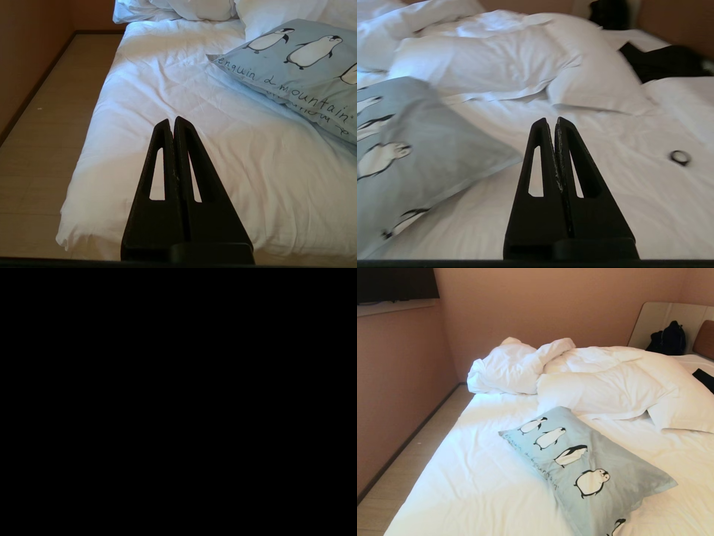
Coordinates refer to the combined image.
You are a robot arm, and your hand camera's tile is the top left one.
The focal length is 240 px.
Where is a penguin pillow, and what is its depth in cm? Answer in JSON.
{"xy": [314, 71], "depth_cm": 51.8}
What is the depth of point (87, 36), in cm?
242.9
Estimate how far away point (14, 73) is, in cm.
149.8
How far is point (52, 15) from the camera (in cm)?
198.6
